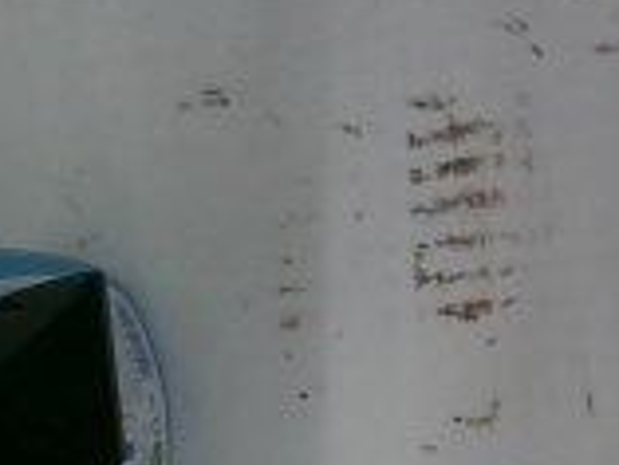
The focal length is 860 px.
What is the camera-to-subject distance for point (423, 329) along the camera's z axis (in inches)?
10.38

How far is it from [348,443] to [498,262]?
0.07m

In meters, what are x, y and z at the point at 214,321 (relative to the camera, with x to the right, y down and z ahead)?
(-0.028, 0.028, 0.271)

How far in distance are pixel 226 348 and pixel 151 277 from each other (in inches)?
1.27

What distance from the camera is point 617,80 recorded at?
26.6 cm

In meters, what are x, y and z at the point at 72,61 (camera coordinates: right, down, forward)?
(-0.073, -0.054, 0.284)

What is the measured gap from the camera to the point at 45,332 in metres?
0.08

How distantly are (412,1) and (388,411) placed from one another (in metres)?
0.13

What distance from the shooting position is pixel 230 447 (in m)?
0.27

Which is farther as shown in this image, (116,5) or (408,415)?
(116,5)

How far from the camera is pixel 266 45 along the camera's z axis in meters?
0.28

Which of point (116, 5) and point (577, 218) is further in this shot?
point (116, 5)

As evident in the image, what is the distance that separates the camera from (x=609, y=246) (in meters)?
0.26

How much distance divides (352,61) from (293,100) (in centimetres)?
2.3

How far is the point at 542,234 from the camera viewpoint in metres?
0.26

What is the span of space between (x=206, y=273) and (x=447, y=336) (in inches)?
3.04

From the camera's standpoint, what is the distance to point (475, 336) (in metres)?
0.26

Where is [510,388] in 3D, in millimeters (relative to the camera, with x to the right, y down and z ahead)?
(63, 48, 259)

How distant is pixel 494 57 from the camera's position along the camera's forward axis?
270mm

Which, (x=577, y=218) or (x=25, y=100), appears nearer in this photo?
(x=577, y=218)

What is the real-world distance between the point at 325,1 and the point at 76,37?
3.13 inches
